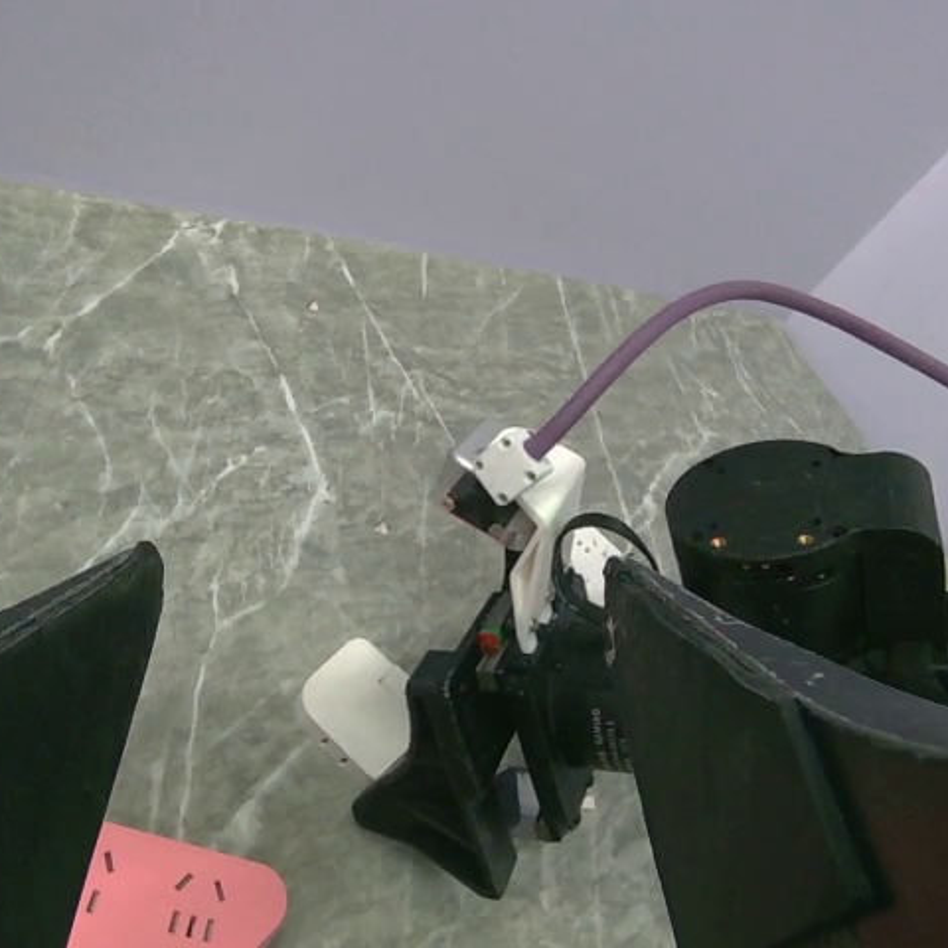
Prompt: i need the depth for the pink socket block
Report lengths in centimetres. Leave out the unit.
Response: 27.7

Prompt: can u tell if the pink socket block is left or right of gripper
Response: left

